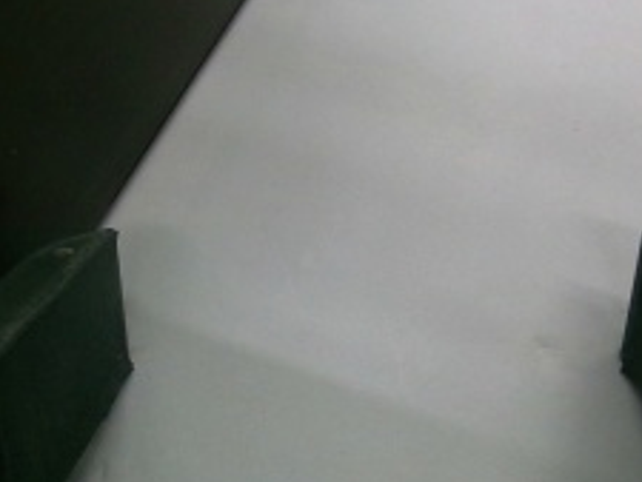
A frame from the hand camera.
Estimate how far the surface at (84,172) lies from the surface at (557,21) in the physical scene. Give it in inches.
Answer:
~5.2 in
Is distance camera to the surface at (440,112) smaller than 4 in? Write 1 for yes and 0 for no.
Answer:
0
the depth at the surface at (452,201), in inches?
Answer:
~5.8 in
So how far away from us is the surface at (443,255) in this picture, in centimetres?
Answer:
~14.1 cm
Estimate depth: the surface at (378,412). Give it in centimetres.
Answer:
~12.6 cm
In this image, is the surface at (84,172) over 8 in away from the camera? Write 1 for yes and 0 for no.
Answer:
0
